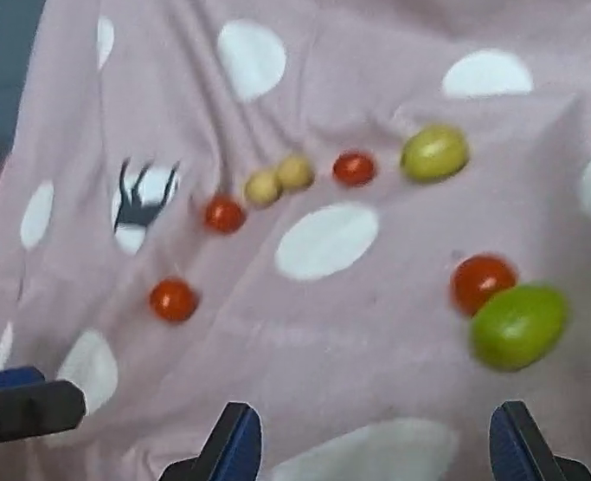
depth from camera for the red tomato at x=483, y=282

Approximately 229 millimetres.

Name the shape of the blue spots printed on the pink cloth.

The spots are white ovals.

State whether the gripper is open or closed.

The gripper is open, with its two fingers spread apart.

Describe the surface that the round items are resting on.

They are resting on a wrinkled, dusty pink cloth with a pale printed pattern.

